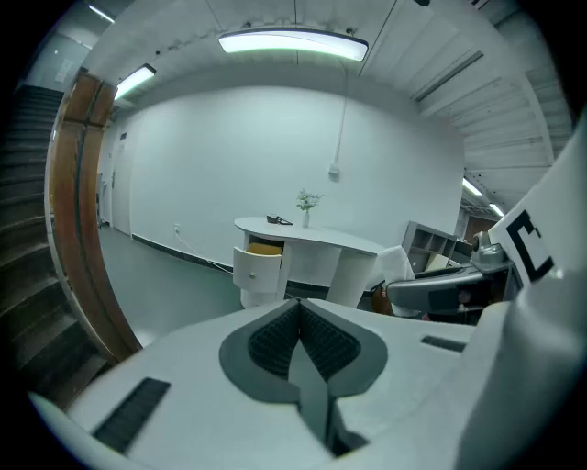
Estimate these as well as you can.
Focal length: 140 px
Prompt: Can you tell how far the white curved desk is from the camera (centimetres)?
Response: Judging by eye, the white curved desk is 91 cm from the camera.

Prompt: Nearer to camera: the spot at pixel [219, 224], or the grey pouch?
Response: This photo doesn't show any grey pouch.

